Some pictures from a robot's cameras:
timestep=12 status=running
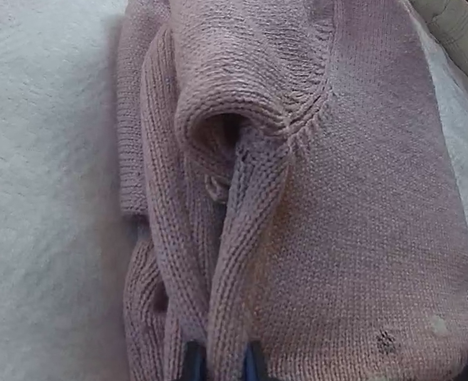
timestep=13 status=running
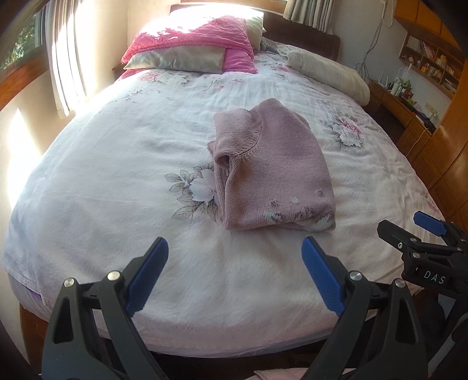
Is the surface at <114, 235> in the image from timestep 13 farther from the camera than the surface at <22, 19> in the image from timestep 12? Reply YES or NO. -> YES.
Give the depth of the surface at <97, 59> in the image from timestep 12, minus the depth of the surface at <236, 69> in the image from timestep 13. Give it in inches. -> -20.6 inches.
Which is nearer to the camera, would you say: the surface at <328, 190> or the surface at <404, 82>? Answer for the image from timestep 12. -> The surface at <328, 190>.
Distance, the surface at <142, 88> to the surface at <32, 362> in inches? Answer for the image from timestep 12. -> About 4.5 inches.
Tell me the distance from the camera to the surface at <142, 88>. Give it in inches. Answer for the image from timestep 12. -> About 6.2 inches.
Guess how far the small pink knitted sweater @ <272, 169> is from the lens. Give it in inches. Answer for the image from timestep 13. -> About 11.7 inches.
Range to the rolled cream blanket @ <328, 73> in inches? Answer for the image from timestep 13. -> About 35.6 inches.
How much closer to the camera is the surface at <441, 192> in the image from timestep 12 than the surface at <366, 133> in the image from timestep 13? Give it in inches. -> 17.5 inches.
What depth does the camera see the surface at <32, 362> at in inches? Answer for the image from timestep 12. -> About 3.8 inches.
